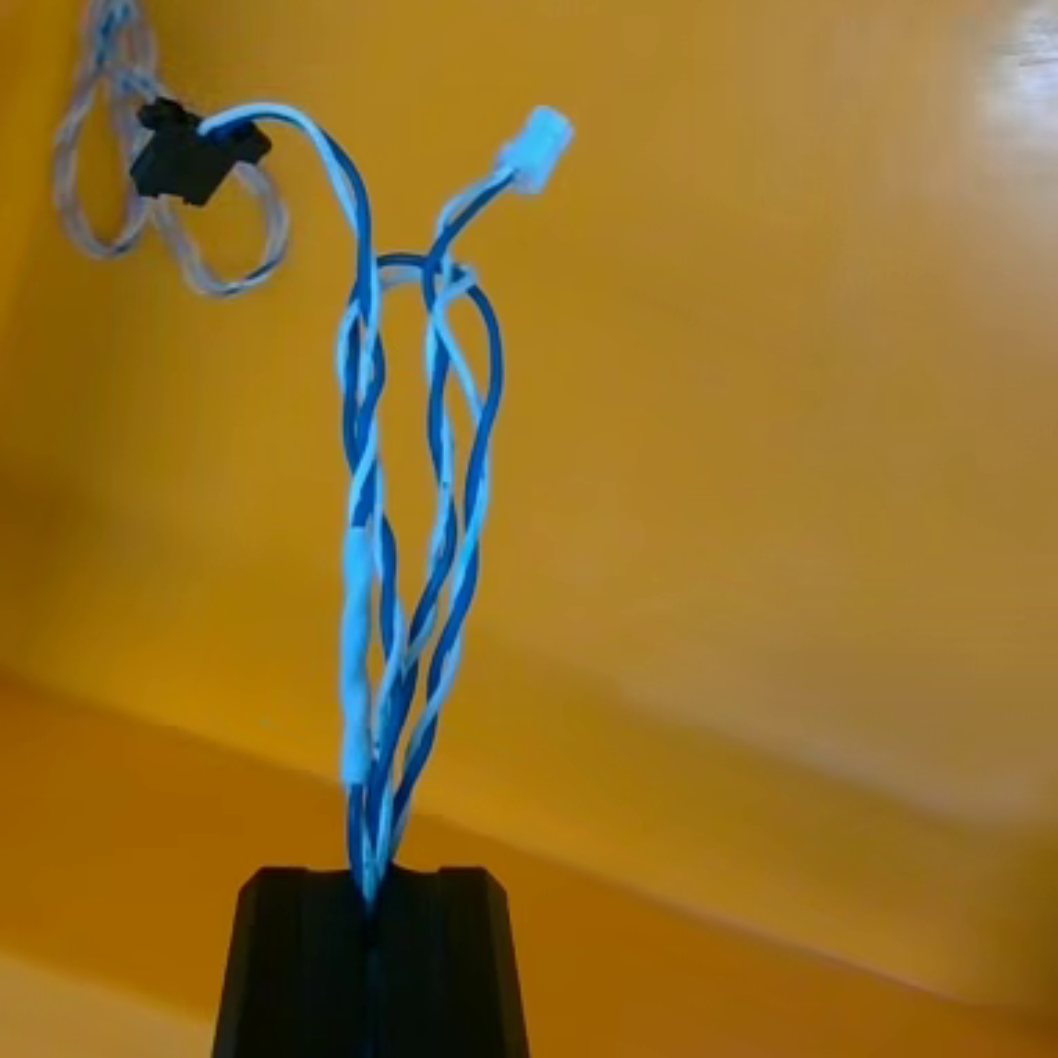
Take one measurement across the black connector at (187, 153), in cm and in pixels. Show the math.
True size ≈ 2.2 cm
Edges: (142, 145), (256, 165)
Size in the image = sqrt((256 - 142)^2 + (165 - 145)^2) = 116 px
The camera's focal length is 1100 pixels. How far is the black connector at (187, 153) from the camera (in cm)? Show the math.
Distance = focal length * true size / size in the image = 1100 * 2.2 / 116 = 20.9 cm
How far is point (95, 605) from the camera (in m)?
0.244
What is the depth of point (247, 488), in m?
0.232
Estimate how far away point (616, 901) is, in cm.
25.4
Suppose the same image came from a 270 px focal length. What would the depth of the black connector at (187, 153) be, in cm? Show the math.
Distance = focal length * true size / size in the image = 270 * 2.2 / 116 = 5.1 cm
